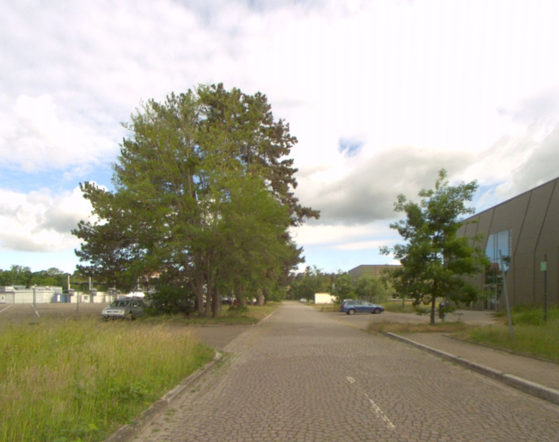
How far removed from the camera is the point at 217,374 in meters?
8.46

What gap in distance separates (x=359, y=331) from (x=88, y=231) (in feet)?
67.3

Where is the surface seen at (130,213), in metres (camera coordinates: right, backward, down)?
(-9.19, -24.28, -0.30)

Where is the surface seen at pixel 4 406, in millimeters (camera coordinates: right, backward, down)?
(-2734, -3501, 1818)

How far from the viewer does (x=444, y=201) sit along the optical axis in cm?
1886

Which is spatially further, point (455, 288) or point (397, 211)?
point (397, 211)

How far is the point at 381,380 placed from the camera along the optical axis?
736 centimetres

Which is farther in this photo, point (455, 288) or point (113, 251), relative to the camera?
point (113, 251)

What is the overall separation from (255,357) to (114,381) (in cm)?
604

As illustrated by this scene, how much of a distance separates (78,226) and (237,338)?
710 inches

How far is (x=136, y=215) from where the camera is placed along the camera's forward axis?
2367cm

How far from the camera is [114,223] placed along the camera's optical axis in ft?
81.3

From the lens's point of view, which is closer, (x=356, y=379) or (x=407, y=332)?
(x=356, y=379)

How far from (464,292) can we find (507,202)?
2152cm

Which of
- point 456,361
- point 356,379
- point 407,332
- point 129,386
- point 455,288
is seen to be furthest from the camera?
point 455,288

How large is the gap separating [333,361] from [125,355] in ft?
18.2

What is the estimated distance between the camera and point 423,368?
8920 mm

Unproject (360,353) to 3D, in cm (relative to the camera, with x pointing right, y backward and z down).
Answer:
(250, -1115, 402)

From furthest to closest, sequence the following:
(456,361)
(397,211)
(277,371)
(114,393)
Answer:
(397,211) → (456,361) → (277,371) → (114,393)

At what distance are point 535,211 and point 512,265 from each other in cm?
507

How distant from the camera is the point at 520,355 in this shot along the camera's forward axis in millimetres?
9493

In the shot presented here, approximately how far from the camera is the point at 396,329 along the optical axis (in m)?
16.2

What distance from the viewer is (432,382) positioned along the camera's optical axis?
7.34 metres
